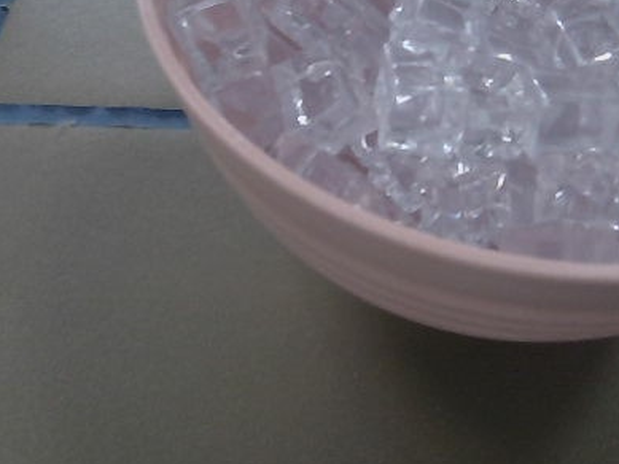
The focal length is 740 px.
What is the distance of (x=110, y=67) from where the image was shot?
11.50 inches

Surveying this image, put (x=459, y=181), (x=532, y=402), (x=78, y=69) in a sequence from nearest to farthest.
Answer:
(x=459, y=181) < (x=532, y=402) < (x=78, y=69)

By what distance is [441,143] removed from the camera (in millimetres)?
197

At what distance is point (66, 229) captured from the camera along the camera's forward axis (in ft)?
0.823

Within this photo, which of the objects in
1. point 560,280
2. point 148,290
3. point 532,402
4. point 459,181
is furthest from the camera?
point 148,290

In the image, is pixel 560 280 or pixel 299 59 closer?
pixel 560 280

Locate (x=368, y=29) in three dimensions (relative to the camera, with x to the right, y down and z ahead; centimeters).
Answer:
(1.8, -6.1, 21.9)

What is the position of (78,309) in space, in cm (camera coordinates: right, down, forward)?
(-7.2, 2.4, 23.5)

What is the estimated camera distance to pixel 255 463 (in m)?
0.208

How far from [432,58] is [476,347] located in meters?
0.088

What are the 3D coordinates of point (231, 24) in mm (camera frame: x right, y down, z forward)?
(-20, -54, 192)

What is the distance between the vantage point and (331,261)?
6.31 inches

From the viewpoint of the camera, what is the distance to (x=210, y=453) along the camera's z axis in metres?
0.209

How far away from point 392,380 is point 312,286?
3.9 cm

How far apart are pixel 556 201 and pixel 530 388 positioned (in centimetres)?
6.2

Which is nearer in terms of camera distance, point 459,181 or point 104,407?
point 459,181

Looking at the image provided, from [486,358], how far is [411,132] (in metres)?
0.074

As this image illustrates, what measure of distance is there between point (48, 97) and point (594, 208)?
204 mm

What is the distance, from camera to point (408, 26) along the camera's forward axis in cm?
20.9

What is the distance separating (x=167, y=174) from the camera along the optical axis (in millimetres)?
263

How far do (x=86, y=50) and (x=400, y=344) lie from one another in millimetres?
175

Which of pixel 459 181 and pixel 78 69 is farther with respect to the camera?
pixel 78 69

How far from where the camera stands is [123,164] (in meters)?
0.266
